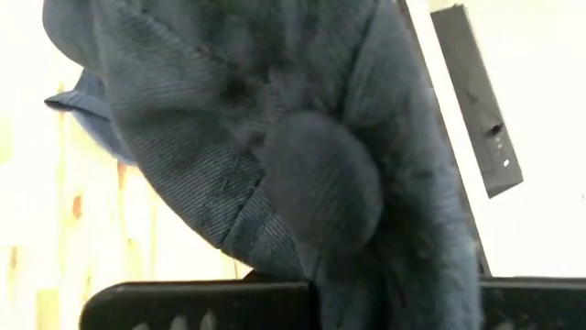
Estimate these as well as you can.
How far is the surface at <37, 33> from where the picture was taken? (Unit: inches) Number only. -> 19.6
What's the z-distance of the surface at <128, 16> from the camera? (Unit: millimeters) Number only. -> 69
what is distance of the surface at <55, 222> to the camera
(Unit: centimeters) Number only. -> 41.9
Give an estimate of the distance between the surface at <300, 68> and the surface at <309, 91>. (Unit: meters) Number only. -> 0.005
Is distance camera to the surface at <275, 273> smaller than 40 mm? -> No
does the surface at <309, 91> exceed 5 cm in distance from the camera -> Yes
